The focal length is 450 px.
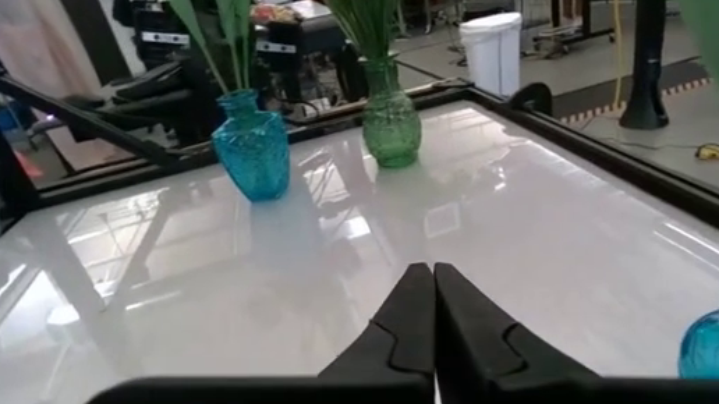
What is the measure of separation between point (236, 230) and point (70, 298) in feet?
0.552

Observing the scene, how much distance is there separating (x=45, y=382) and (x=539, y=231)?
40.7 cm

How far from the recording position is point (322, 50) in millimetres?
1132

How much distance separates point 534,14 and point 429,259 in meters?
5.862

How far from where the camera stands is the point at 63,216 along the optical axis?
67.7cm

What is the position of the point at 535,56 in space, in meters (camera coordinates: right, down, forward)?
(1.891, -1.556, 4.706)

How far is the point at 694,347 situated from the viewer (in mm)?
158

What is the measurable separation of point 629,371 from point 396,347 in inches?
9.31

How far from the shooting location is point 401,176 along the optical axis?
54.5cm

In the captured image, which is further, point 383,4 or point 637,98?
point 637,98

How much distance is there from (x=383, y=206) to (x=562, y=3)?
18.130 feet

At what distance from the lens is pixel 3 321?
0.443 m

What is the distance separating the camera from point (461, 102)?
77.1 centimetres

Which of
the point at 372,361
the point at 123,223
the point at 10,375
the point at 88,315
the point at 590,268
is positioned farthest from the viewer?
the point at 123,223

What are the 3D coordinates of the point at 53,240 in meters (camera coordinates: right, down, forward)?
(-0.392, 0.050, 0.601)

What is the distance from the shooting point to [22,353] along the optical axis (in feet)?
1.278

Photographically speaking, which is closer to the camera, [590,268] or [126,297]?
[590,268]

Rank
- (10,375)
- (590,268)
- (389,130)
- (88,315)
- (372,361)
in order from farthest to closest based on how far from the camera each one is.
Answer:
(389,130)
(88,315)
(10,375)
(590,268)
(372,361)

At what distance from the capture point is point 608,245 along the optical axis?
1.111 feet

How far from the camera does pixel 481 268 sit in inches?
13.82

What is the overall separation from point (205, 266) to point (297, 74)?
10.73 inches

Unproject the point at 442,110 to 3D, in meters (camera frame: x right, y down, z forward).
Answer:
(0.140, -0.152, 0.747)

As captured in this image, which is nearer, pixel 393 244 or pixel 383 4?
pixel 393 244
